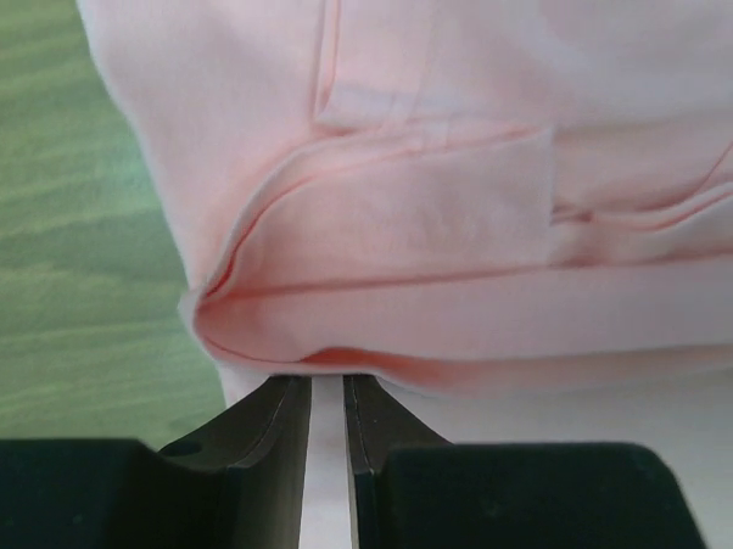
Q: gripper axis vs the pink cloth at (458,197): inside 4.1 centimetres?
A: no
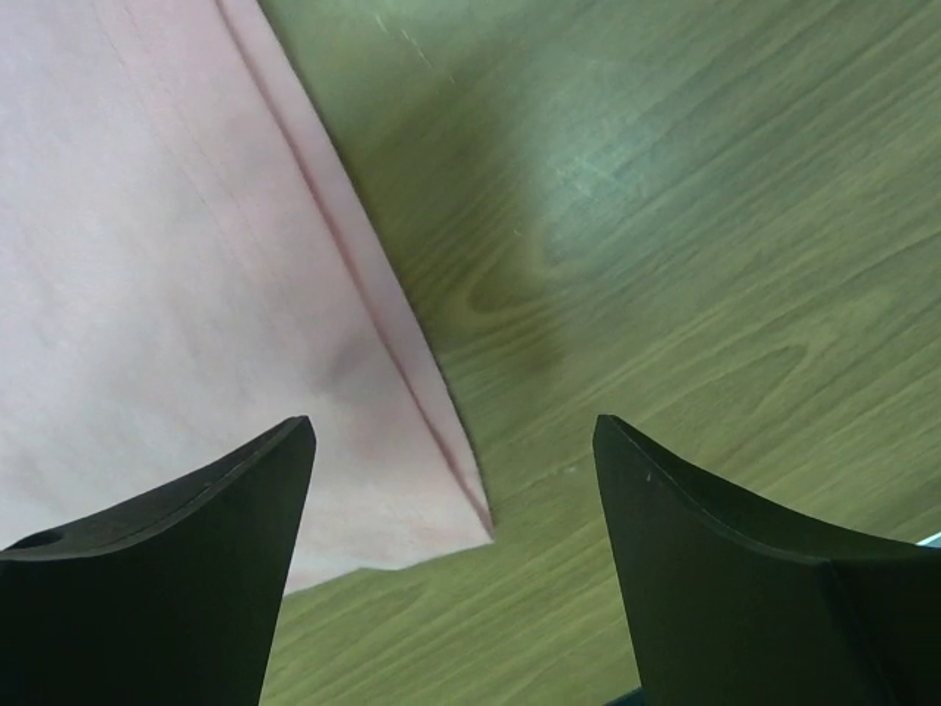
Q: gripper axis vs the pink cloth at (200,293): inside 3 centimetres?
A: no
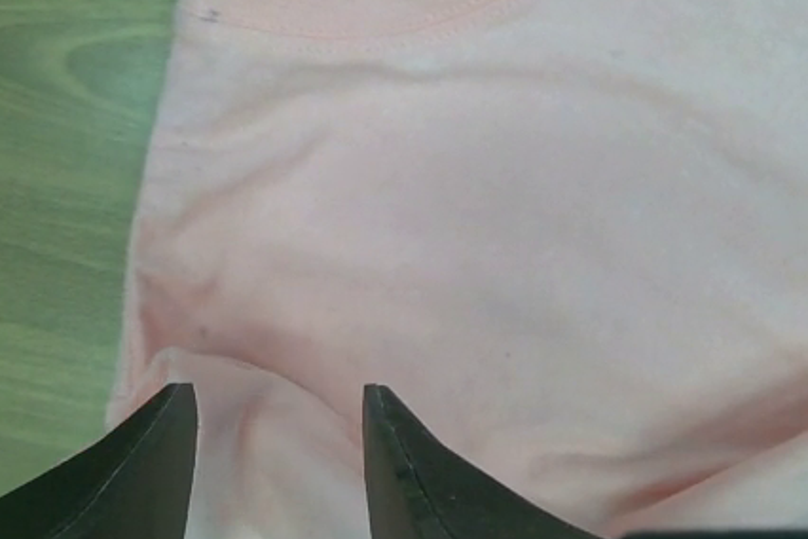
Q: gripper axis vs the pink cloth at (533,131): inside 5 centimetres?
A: no
